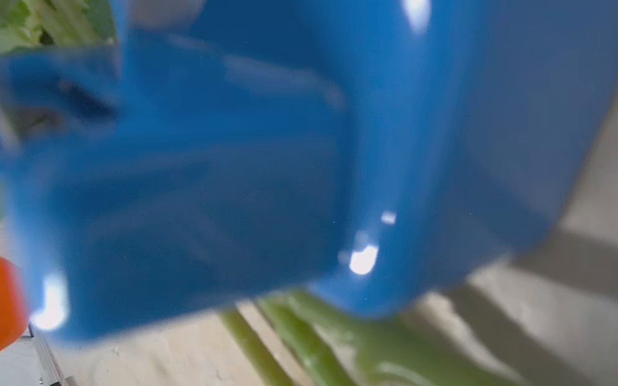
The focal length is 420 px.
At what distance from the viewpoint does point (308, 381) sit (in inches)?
3.52

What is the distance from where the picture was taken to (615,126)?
4.4cm

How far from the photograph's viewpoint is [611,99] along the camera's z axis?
44 mm

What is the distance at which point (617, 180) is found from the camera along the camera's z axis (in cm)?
4.4
